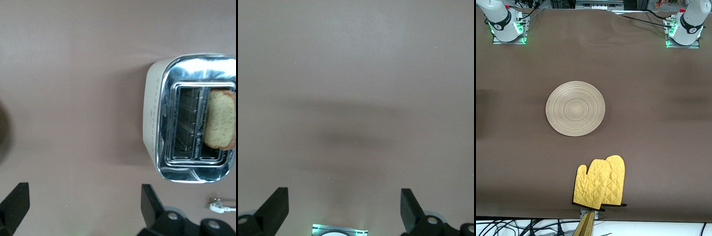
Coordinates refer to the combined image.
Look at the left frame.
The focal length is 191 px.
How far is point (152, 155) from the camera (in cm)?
40.0
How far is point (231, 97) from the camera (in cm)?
31.1
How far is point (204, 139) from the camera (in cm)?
36.7
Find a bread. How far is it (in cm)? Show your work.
Position in the image: (223, 125)
Opposite edges: (222, 149), (230, 90)
Apparent size = sqrt((230 - 222)^2 + (149 - 90)^2) = 60 px
Physical size: about 10.3 cm
Depth = focal length * physical size / apparent size = 191 * 10.3 / 60 = 32.8 cm
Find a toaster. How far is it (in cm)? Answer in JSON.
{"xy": [168, 123], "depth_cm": 35.5}
